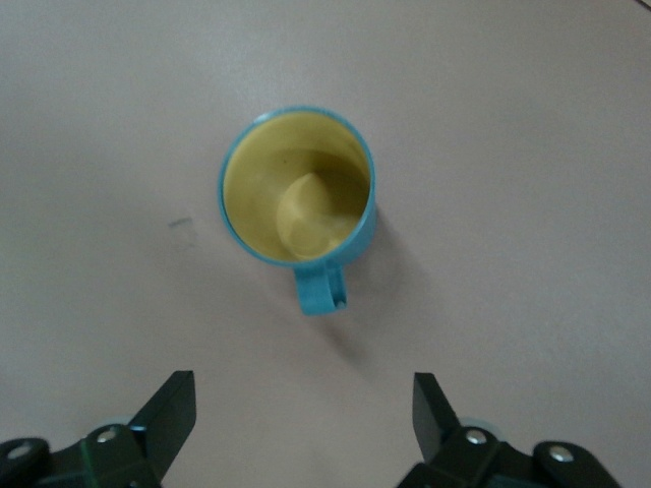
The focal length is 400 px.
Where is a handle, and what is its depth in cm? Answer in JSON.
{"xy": [319, 284], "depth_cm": 20.0}
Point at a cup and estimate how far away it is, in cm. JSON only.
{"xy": [297, 177], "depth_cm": 28.9}
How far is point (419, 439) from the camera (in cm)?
14.0
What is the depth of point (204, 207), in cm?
30.5
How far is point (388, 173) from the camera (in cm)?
28.8
